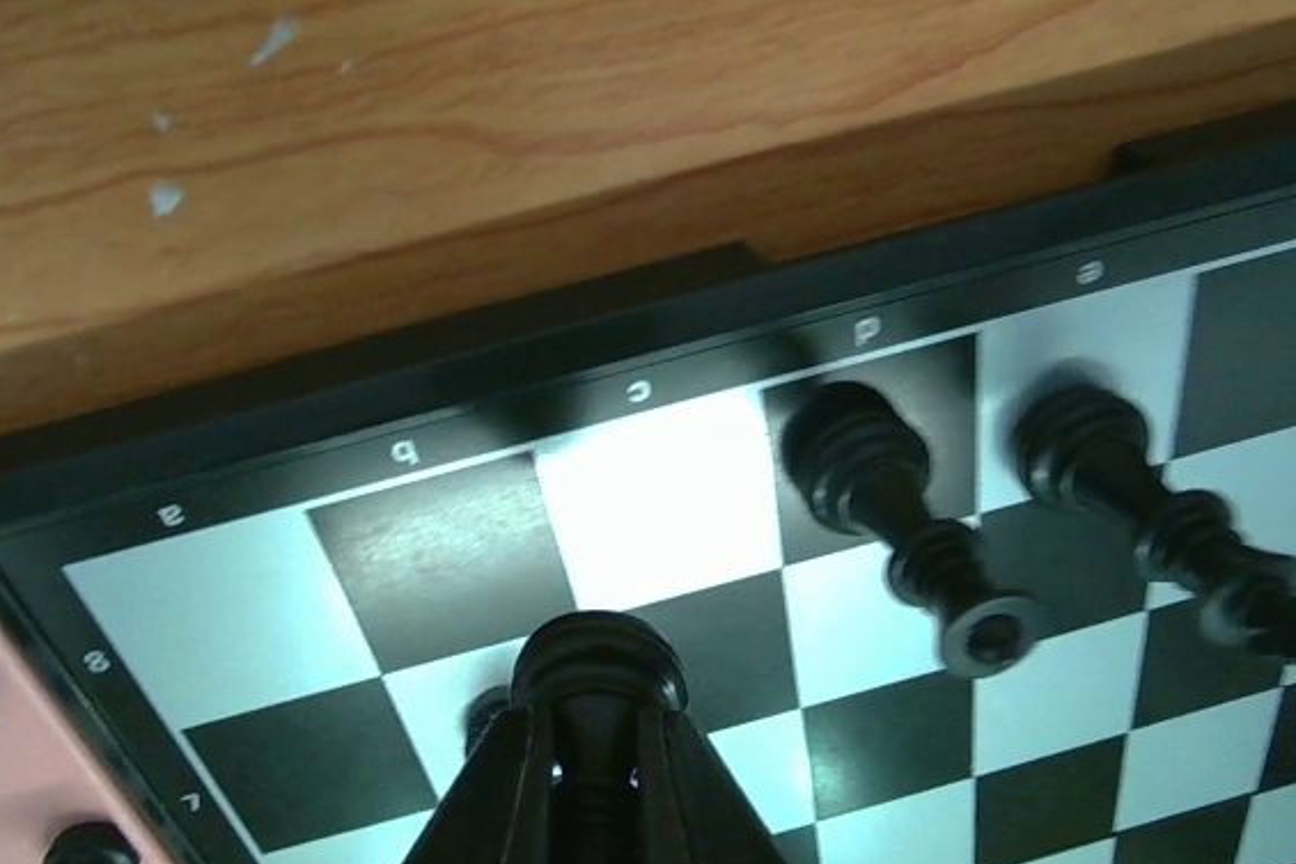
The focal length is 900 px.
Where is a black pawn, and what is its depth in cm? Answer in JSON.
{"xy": [856, 459], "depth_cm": 12.0}
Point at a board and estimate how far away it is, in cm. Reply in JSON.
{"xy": [274, 629], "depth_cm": 12.8}
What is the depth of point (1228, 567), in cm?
10.1
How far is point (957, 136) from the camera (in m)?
0.126
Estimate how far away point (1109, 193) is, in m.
0.117
